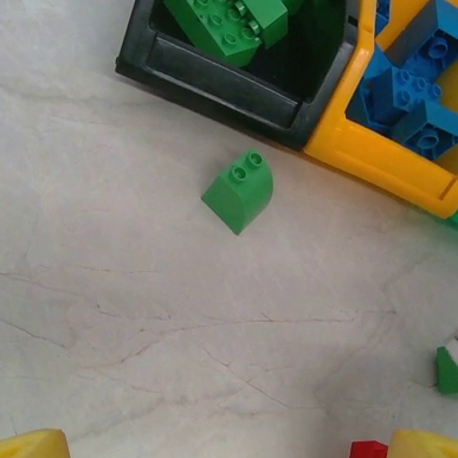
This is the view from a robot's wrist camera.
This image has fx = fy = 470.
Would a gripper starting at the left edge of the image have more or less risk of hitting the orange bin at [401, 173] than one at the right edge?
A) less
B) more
A
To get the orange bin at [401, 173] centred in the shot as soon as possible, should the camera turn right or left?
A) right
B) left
A
